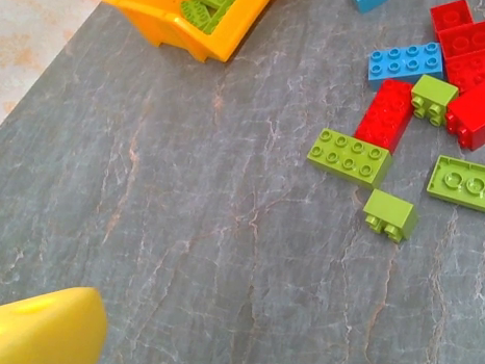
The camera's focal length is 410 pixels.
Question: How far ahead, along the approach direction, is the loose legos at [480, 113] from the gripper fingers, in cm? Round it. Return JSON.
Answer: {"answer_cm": 22}

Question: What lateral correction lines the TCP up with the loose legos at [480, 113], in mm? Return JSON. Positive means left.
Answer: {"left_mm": -128}

